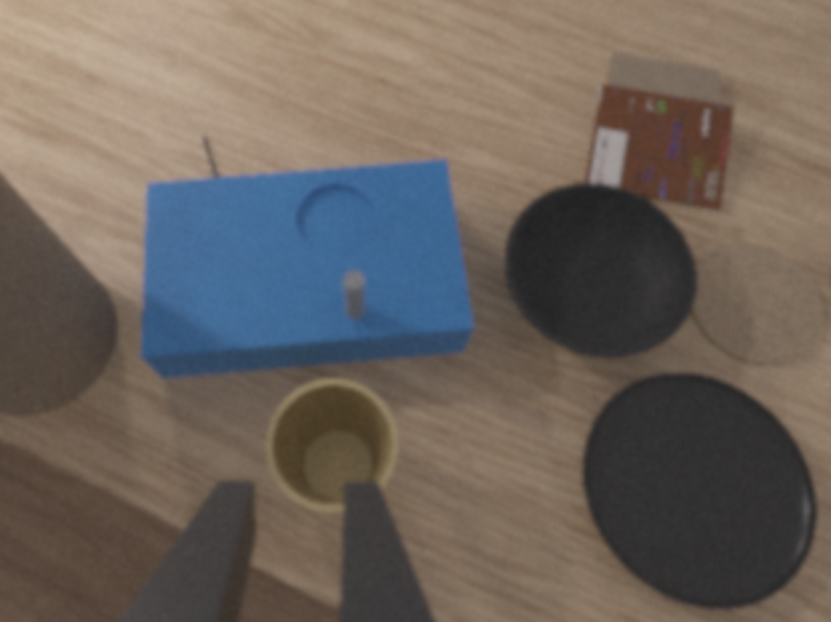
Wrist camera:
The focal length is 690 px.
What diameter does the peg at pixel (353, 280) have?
1.1 cm.
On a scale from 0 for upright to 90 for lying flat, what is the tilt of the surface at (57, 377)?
0 degrees.
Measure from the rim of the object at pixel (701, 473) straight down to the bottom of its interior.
0.9 cm.
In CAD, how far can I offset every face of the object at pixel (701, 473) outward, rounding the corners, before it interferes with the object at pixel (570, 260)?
1.8 cm.
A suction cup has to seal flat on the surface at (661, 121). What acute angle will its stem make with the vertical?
11 degrees.
